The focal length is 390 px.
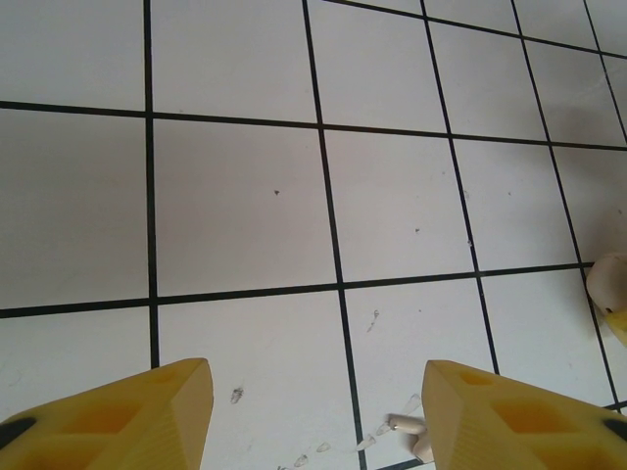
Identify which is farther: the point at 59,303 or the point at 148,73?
the point at 148,73

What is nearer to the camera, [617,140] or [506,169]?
[506,169]

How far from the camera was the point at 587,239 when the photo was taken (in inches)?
11.81

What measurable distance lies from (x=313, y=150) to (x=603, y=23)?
0.36m

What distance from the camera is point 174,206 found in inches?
7.93

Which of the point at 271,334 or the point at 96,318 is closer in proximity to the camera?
the point at 96,318

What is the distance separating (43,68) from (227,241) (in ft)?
0.42

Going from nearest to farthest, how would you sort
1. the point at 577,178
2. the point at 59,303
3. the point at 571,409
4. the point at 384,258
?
the point at 571,409, the point at 59,303, the point at 384,258, the point at 577,178

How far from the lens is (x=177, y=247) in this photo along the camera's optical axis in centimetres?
19.7

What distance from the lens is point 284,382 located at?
0.653 feet

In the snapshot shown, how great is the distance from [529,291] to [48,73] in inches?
12.56

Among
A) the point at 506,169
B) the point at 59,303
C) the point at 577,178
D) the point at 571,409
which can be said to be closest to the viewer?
the point at 571,409

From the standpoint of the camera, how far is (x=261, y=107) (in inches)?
9.13

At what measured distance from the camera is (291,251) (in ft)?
0.71

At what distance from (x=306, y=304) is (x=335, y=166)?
0.283 feet

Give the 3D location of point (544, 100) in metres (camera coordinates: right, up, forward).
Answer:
(0.195, 0.115, 0.322)

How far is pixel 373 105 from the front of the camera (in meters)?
0.26

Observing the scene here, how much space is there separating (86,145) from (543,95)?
1.124ft

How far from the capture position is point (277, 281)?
0.690ft

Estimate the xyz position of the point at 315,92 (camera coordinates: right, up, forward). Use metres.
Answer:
(0.003, 0.093, 0.247)

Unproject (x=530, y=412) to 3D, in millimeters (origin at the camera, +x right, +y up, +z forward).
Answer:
(40, -32, 70)

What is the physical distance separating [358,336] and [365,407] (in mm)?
38

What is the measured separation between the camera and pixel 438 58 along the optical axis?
0.29 m
